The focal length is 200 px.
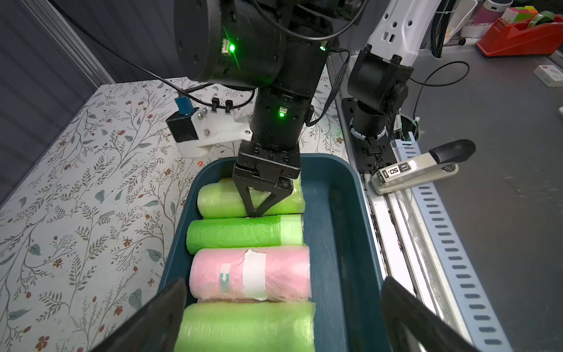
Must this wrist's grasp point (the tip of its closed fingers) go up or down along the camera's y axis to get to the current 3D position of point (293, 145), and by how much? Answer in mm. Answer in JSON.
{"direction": "up", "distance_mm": 80}

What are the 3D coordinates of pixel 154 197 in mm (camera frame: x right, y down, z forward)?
(-243, 41, 377)

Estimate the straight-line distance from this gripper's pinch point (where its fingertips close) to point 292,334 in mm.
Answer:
115

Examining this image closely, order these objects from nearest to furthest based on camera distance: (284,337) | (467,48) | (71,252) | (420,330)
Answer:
(420,330) < (284,337) < (71,252) < (467,48)

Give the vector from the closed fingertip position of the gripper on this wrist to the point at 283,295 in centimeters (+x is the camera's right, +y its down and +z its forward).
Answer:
(0.2, 6.7, 11.1)

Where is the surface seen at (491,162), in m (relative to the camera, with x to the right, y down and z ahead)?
(0.378, -0.021, 0.354)

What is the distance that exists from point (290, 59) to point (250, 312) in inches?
8.80

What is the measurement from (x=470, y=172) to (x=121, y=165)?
686 mm

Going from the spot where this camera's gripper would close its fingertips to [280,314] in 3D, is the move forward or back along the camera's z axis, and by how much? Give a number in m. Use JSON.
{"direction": "forward", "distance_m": 0.093}

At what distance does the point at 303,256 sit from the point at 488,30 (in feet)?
2.38

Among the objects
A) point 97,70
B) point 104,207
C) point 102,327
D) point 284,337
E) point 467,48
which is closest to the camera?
point 284,337

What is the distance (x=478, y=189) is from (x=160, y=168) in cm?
59.3

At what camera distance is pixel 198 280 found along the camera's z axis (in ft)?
0.70

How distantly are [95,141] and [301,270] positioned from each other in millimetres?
571

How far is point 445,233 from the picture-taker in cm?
29.9

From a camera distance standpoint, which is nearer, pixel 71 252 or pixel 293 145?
pixel 293 145

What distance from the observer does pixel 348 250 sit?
28.2 centimetres

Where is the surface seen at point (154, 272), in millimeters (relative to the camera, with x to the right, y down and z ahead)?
(-195, 141, 304)

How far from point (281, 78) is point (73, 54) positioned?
0.75 meters

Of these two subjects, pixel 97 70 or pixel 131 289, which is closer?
pixel 131 289

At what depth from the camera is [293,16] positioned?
0.494ft

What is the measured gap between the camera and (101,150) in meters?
0.46

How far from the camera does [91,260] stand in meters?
0.32

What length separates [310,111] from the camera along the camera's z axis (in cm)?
20.4

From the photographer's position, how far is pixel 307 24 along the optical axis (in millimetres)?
156

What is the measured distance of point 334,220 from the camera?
319 millimetres

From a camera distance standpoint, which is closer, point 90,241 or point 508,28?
point 90,241
